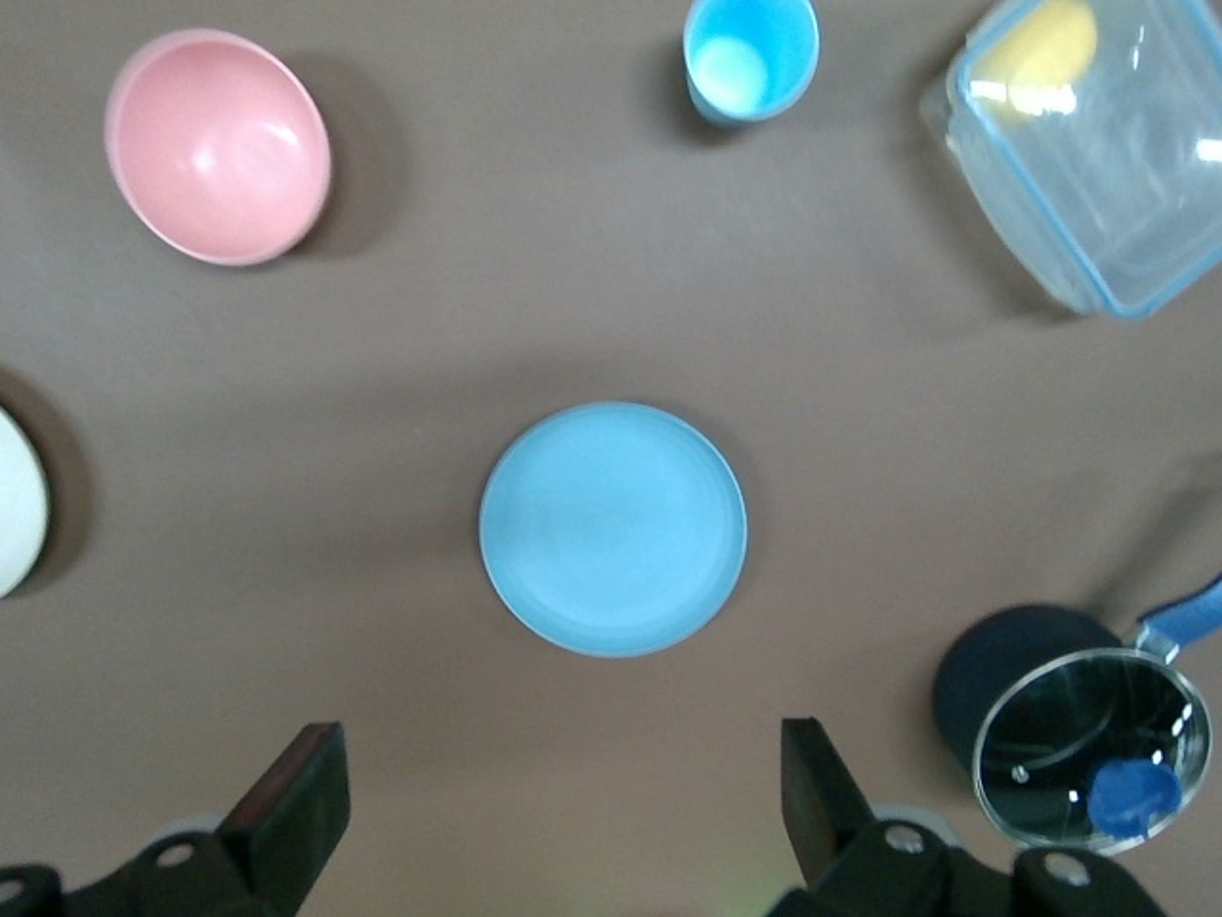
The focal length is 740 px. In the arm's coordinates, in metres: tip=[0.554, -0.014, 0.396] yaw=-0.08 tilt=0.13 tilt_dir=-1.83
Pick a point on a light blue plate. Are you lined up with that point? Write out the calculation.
Light blue plate: pixel (613, 514)
Spot straight below the gripper: (607, 414)
Offset right in the image ≈ 0.004 m
Offset up in the image ≈ -0.079 m
Image right, in the arm's axes = (cos(yaw), sin(yaw)) = (cos(-0.08), sin(-0.08)) = (0.997, -0.080)
Image up, in the arm's axes = (-sin(yaw), cos(yaw)) = (0.080, 0.997)
Move = offset right × image right + offset up × image up = 0.004 × (0.997, -0.080) + (-0.079) × (0.080, 0.997) = (-0.002, -0.079) m
Target = tip + move = (0.554, -0.014) + (-0.002, -0.079) = (0.552, -0.093) m
Length of the move = √((-0.002)² + (-0.079)²) = 0.079 m
Lined up (within 0.02 m)? 0.079 ≥ 0.02, so no
